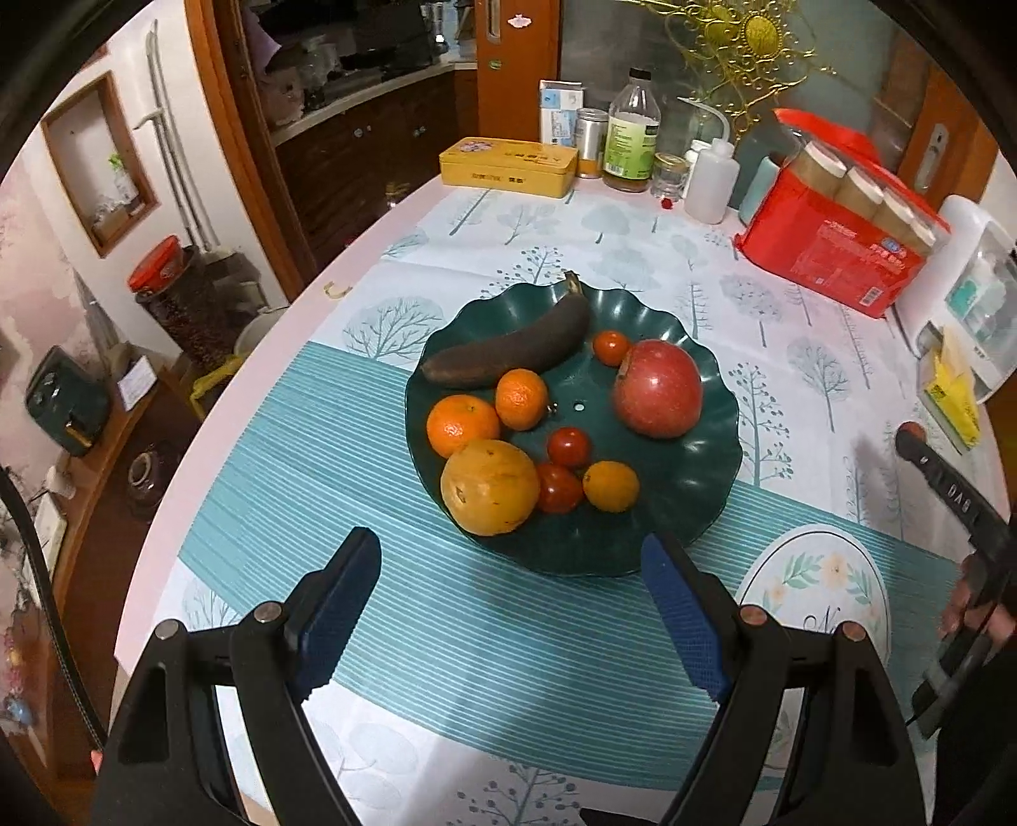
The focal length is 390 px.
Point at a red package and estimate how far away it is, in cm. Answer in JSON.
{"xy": [806, 239], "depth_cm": 32.2}
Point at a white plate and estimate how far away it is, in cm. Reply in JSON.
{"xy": [817, 577], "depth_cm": 21.4}
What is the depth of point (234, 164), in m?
0.665
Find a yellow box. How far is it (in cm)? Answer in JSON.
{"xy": [527, 168], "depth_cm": 42.8}
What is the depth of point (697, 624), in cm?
7.3
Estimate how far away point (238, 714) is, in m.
0.167
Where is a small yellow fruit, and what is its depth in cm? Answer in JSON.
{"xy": [609, 483], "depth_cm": 22.3}
